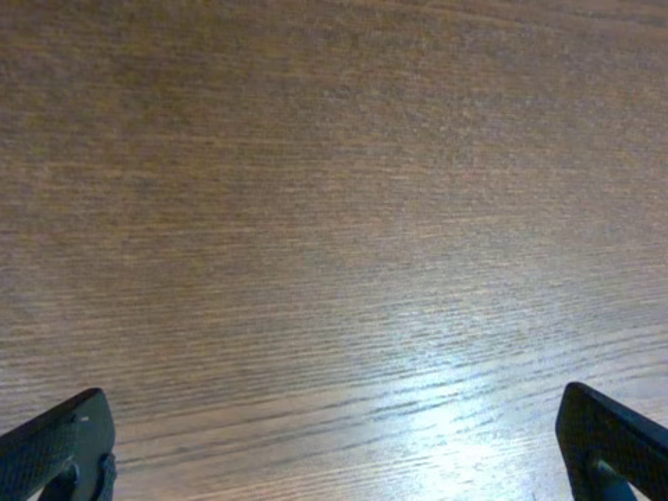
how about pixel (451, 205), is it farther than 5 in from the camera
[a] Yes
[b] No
[a]
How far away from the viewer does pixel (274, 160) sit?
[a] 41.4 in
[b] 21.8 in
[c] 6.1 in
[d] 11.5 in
[c]
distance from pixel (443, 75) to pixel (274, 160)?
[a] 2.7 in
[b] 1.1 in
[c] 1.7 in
[a]
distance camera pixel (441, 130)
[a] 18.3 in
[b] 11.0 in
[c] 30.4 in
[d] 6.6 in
[d]
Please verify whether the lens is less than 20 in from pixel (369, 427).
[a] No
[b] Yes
[b]
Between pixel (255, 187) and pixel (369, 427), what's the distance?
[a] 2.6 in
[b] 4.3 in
[b]
